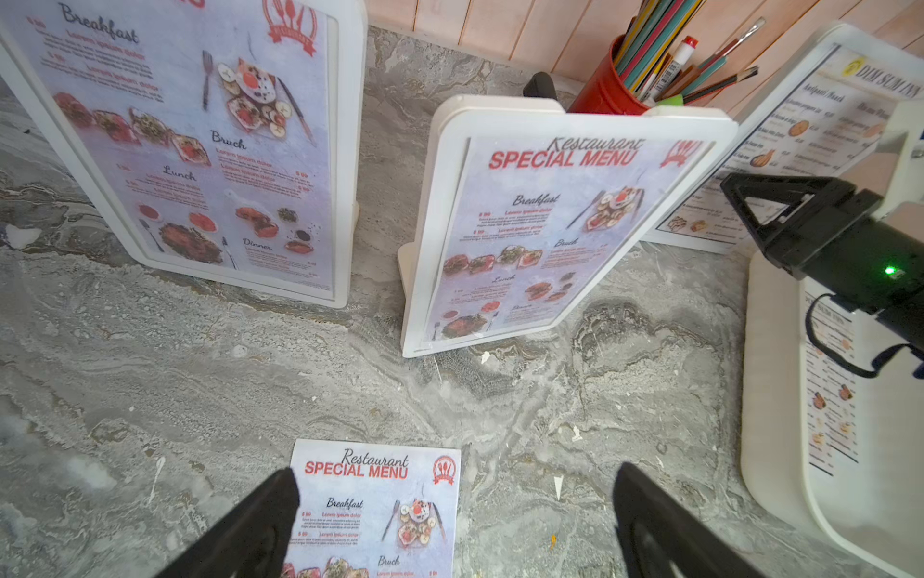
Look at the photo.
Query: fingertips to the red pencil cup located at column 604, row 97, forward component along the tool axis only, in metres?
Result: Roughly 0.311 m ahead of the tips.
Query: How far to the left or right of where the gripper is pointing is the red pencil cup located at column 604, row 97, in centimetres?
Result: Looks like 15.2 cm to the right.
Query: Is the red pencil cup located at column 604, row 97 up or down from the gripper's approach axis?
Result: It's up in the gripper's frame.
